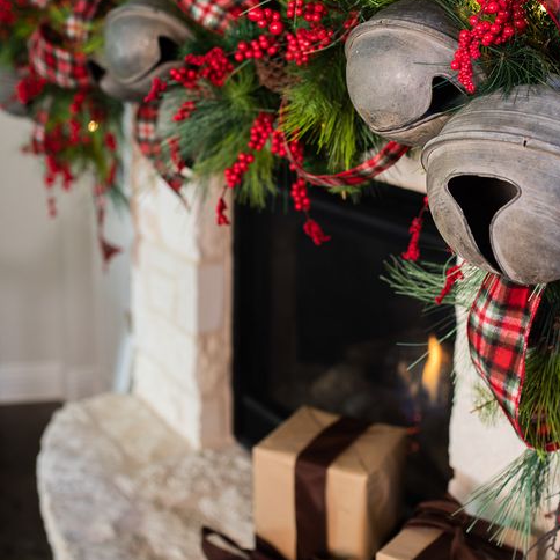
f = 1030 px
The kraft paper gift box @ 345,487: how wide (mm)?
About 181 mm
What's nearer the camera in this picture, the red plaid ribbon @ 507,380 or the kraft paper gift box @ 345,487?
The red plaid ribbon
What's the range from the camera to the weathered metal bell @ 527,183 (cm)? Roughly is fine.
About 90 cm
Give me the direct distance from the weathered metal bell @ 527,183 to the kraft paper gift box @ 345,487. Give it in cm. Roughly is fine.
About 63 cm
